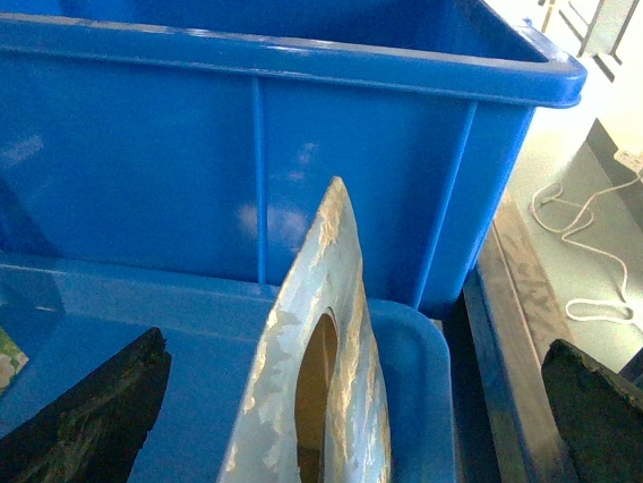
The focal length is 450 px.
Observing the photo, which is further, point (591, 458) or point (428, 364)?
point (428, 364)

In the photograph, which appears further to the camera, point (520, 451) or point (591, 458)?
point (520, 451)

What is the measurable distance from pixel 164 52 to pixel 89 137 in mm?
71

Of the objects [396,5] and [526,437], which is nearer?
[526,437]

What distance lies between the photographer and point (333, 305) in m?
0.116

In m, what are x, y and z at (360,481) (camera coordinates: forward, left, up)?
(0.133, -0.011, -0.070)

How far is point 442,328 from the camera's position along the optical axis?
0.297 metres

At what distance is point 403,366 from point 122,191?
0.609 feet

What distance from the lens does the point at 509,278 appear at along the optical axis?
0.295 m

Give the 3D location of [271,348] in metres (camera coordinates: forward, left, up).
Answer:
(0.082, 0.009, -0.019)

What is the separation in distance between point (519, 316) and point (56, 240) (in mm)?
290

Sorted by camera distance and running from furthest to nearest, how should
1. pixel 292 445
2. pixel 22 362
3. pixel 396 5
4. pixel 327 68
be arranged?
1. pixel 396 5
2. pixel 22 362
3. pixel 327 68
4. pixel 292 445

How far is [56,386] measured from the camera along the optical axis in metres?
0.251

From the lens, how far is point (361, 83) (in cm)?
19.6

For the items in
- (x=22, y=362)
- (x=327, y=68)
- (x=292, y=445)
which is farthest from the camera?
(x=22, y=362)

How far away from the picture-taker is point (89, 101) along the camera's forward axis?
221 mm

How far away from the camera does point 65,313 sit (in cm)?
29.4

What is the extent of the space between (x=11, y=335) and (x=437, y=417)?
10.08 inches

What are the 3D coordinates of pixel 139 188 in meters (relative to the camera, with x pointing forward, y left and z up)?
(0.253, 0.102, 0.030)

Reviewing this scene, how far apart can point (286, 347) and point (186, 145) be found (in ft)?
0.567

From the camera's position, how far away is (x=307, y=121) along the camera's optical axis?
21.4cm

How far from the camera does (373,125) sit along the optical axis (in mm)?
212

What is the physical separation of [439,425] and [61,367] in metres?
0.212
